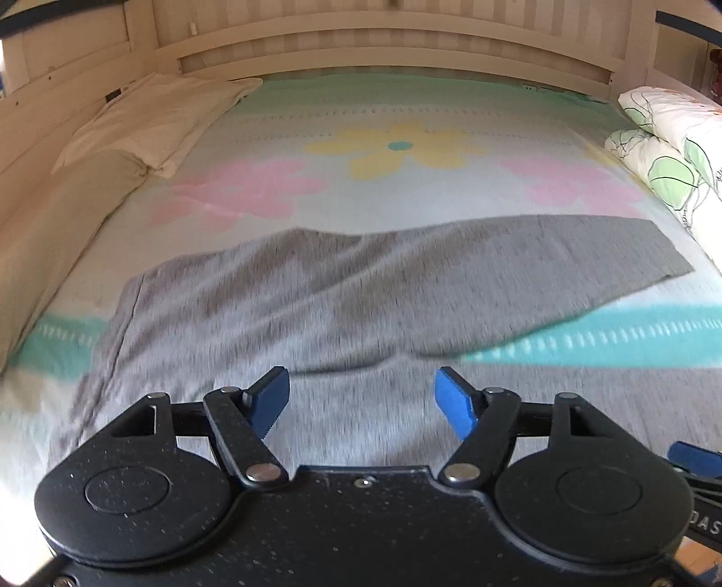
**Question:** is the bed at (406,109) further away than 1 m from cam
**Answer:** No

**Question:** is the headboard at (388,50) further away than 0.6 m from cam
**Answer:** Yes

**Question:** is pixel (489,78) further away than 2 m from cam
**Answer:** No

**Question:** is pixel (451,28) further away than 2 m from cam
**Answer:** No

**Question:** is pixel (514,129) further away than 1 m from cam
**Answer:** No

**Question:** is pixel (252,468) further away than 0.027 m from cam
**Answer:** Yes

